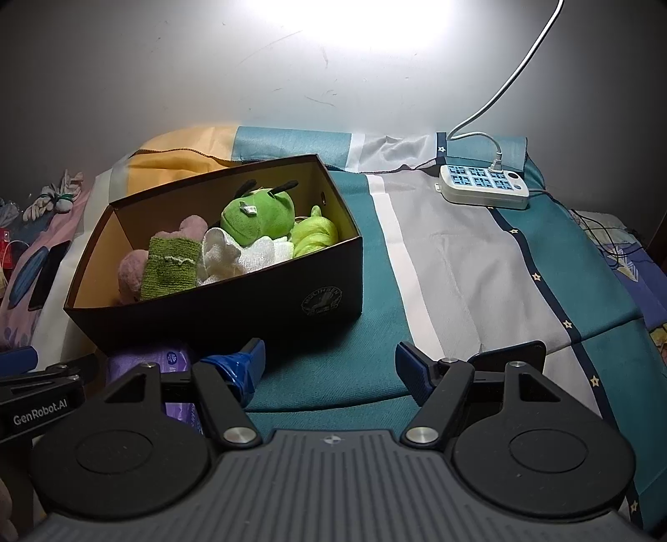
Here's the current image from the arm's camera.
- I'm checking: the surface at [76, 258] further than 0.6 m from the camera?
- No.
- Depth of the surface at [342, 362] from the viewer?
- Roughly 30.9 cm.
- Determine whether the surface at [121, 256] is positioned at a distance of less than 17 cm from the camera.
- No.
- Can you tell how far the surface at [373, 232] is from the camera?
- Roughly 45.2 cm.
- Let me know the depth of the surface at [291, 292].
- Roughly 28.5 cm.
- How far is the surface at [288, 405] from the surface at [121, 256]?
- Roughly 32.7 cm.
